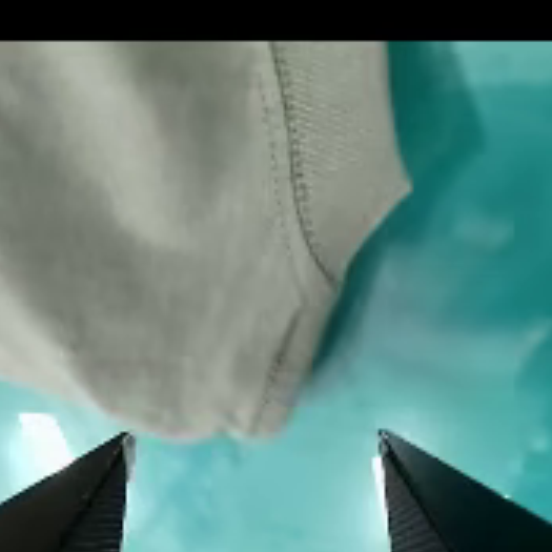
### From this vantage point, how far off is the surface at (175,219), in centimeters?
Approximately 17.9 cm.

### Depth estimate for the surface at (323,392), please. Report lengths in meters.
0.206 m, roughly.

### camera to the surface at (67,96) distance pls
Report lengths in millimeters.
It's 174 mm away.

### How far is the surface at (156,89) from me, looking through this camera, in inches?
6.4 in or so.

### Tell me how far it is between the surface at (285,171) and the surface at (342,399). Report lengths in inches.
Estimated: 2.9 in.

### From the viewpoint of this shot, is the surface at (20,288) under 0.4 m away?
Yes

